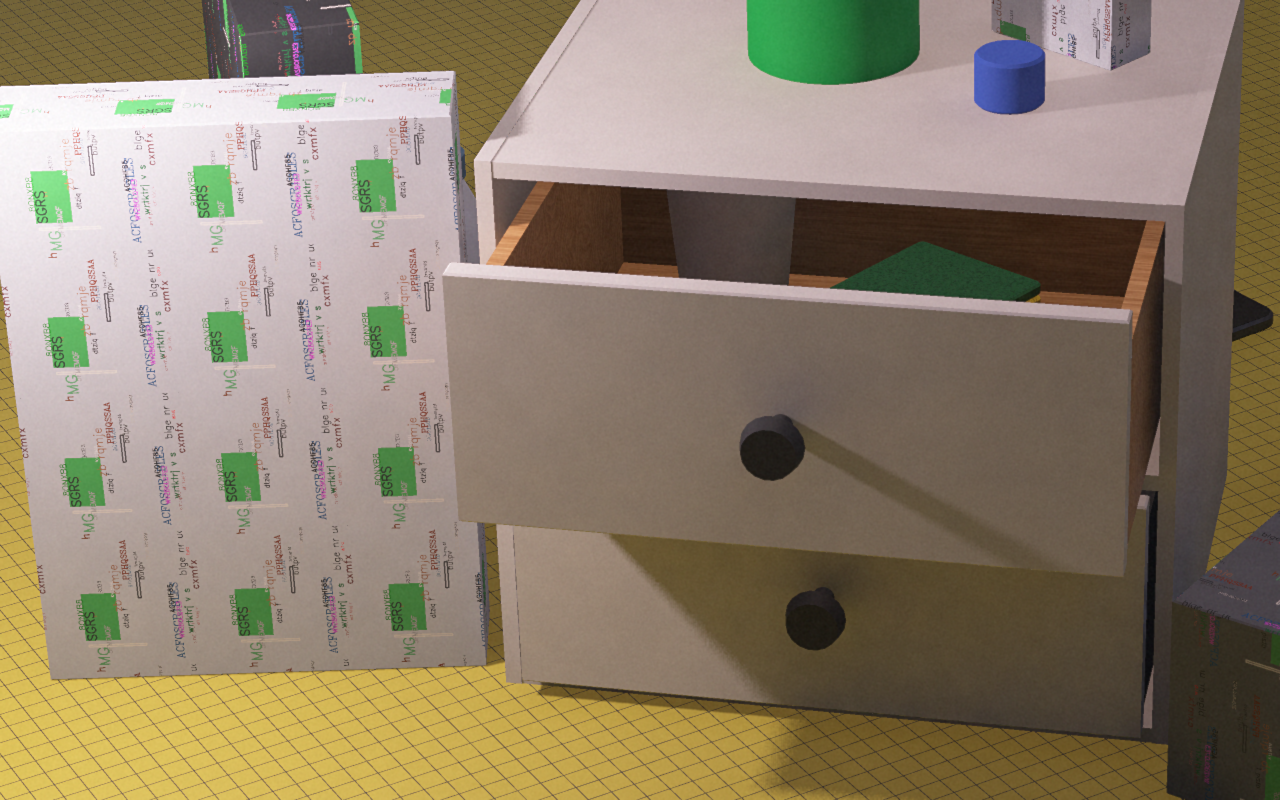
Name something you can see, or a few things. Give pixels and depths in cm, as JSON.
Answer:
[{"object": "cylinder", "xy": [1009, 77], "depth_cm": 173.5}]

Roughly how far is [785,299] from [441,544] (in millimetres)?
288

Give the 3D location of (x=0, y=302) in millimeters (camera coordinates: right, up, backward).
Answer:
(-368, 56, -2237)

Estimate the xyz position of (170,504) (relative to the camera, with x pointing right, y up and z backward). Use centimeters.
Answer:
(-21.9, -4.9, -181.8)

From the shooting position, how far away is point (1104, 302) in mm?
1862

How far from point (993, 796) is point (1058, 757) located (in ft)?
0.145

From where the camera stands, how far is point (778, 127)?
1742mm

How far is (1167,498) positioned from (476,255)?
1.582 ft

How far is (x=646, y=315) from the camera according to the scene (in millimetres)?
1629

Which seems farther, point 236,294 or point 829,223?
point 829,223

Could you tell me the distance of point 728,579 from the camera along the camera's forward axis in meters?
1.777

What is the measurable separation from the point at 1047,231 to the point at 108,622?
1.590 ft

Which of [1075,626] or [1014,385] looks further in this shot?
[1075,626]

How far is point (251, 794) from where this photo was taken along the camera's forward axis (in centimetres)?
176.7

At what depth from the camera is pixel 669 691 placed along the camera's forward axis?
1812mm

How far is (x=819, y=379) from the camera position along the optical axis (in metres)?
1.624

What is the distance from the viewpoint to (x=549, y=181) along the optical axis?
1.718 metres

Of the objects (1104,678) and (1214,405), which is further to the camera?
(1214,405)
